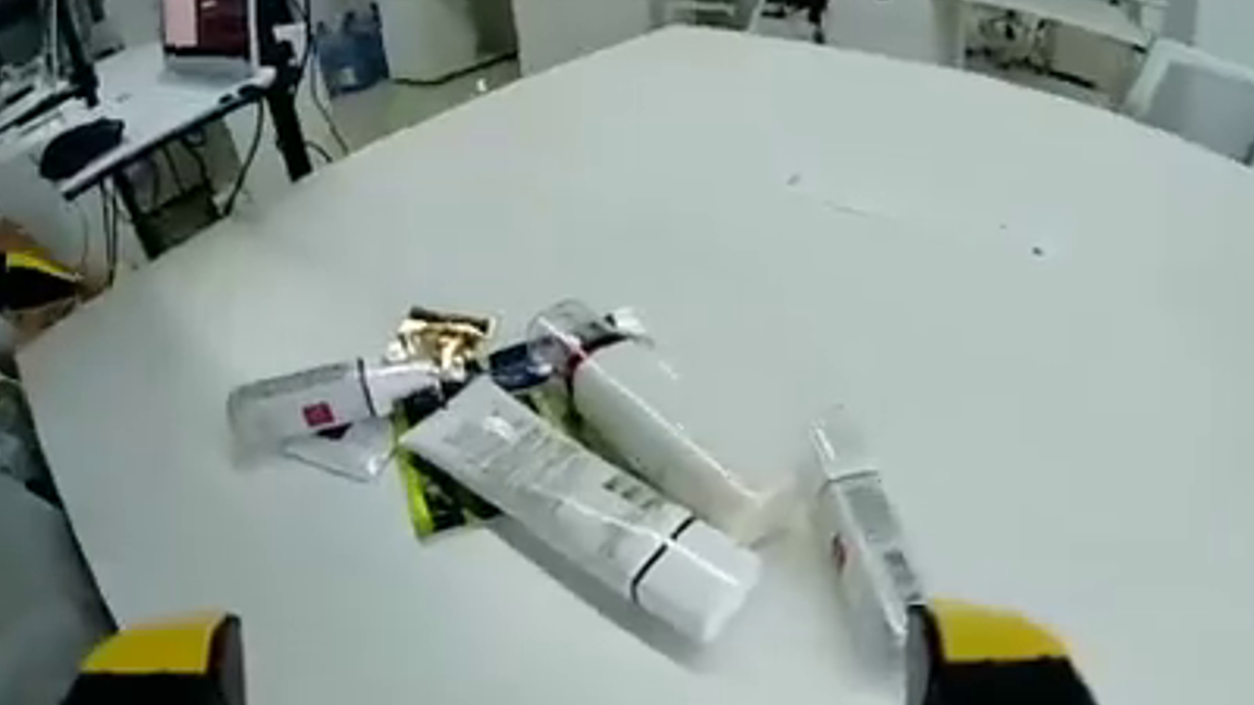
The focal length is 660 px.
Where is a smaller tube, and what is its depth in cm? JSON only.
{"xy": [634, 540], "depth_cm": 25.0}
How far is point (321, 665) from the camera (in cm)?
24.1
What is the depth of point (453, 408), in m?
0.350
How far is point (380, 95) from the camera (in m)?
3.719
